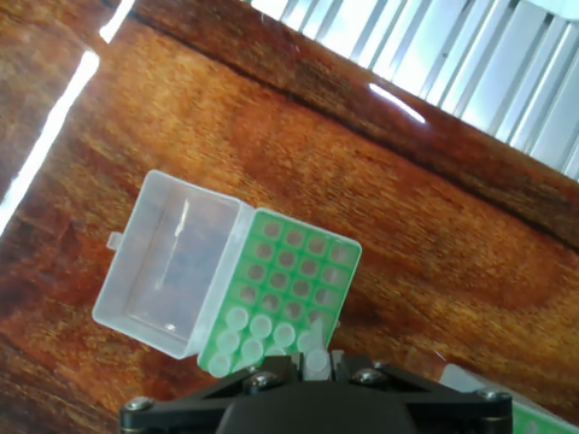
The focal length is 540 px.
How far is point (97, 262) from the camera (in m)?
0.523
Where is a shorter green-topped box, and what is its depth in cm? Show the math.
Pixel: (229, 273)
Edge pixels: (113, 247), (334, 325)
Size in the image = √((334 - 113)² + (325 - 247)²) = 234 px
Physical size ≈ 18.6 cm
Depth = focal length · physical size / size in the image = 540 · 18.6 / 234 = 42.9 cm
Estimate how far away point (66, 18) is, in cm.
53.1
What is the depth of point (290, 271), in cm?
40.0
